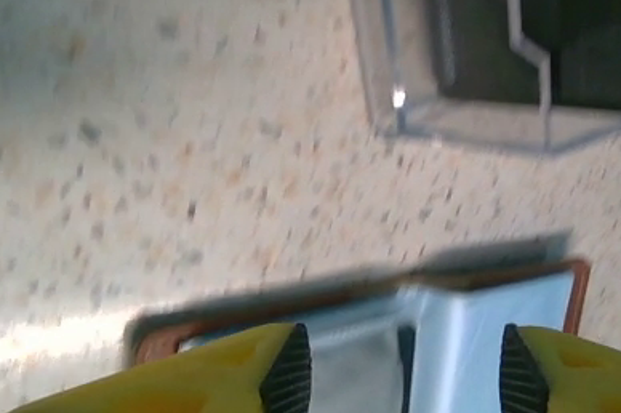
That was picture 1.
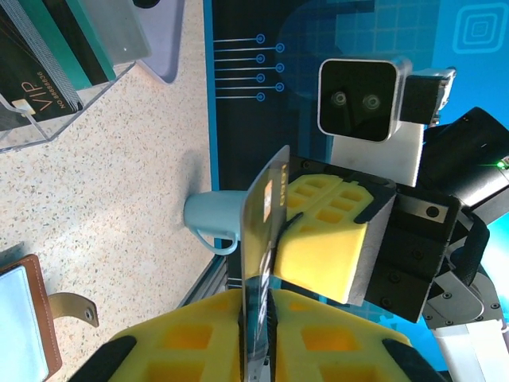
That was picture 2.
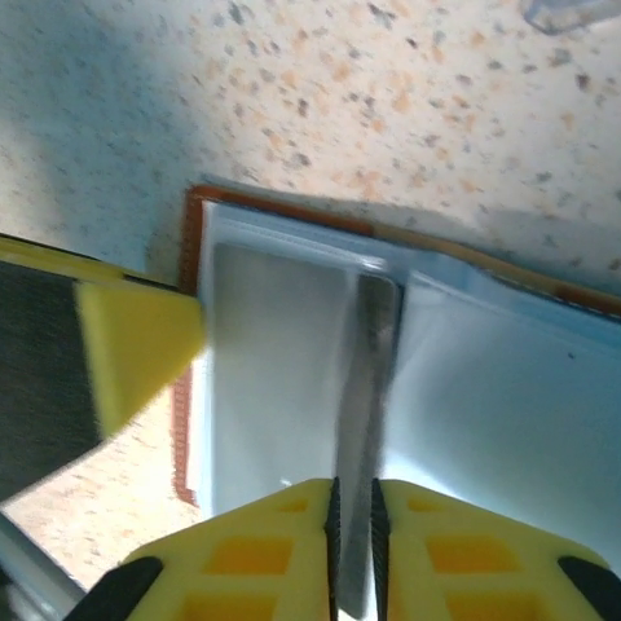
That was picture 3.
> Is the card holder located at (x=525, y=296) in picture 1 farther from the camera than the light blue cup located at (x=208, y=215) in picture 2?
no
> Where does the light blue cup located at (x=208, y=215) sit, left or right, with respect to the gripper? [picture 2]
left
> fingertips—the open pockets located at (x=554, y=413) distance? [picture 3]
40 mm
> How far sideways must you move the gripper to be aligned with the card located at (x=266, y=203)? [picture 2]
right: 2 mm
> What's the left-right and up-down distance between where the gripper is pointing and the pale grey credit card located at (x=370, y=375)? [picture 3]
right: 4 mm / up: 8 mm
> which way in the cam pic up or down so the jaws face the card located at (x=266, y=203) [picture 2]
up
